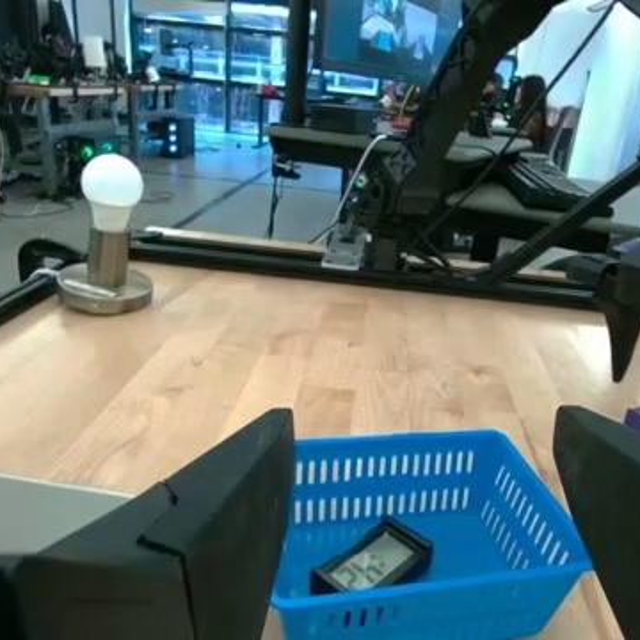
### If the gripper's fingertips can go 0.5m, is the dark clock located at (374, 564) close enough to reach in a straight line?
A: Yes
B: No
A

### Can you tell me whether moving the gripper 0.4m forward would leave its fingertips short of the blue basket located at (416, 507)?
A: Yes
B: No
B

